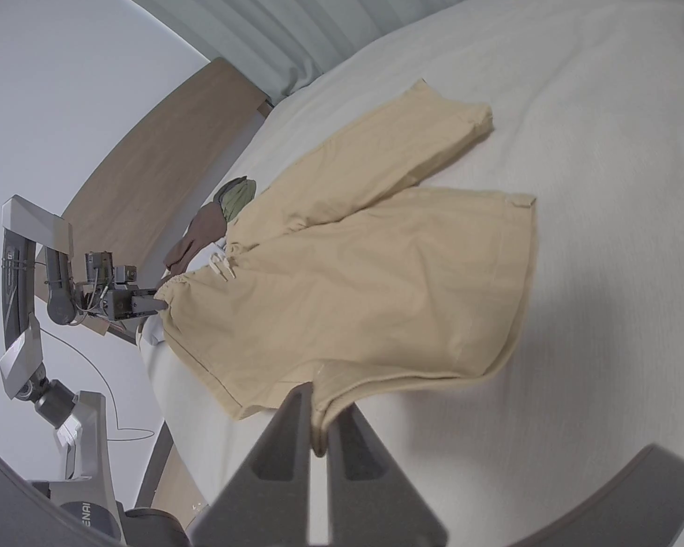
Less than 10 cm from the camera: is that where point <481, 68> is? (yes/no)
No
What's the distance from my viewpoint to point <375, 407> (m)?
0.161 m.
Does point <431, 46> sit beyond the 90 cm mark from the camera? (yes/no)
No
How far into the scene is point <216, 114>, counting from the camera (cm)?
That's 100.2 cm.
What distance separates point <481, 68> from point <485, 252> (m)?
It's about 0.333 m.
